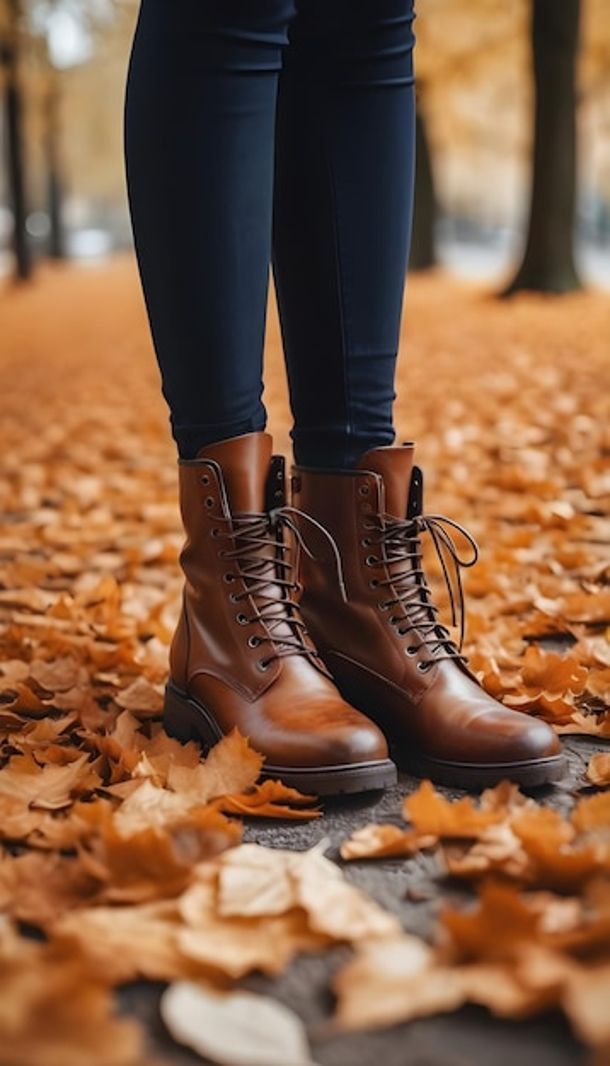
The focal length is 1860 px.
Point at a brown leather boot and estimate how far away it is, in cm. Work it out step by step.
Position in the image: (256, 634)
Edges: (201, 453), (307, 790)
Size in pixels = √((307 - 201)² + (790 - 453)²) = 353 px
Physical size ≈ 26.4 cm
Distance = focal length × physical size / size in pixels = 1860 × 26.4 / 353 = 139.1 cm
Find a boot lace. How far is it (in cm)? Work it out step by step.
Position in the image: (268, 579)
Edges: (256, 515), (281, 656)
Size in pixels = √((281 - 256)² + (656 - 515)²) = 143 px
Physical size ≈ 10.8 cm
Distance = focal length × physical size / size in pixels = 1860 × 10.8 / 143 = 140.5 cm
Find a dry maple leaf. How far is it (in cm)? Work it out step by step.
Position in the image: (394, 985)
Edges: (336, 997), (457, 974)
Size in pixels = √((457 - 336)² + (997 - 974)²) = 123 px
Physical size ≈ 7.0 cm
Distance = focal length × physical size / size in pixels = 1860 × 7.0 / 123 = 105.9 cm
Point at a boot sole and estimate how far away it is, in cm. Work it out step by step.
Position in the image: (293, 777)
Edges: (164, 714), (391, 787)
Size in pixels = √((391 - 164)² + (787 - 714)²) = 238 px
Physical size ≈ 16.9 cm
Distance = focal length × physical size / size in pixels = 1860 × 16.9 / 238 = 132.1 cm
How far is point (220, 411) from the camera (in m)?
1.384
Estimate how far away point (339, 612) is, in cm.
144.1
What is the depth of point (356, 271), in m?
1.436
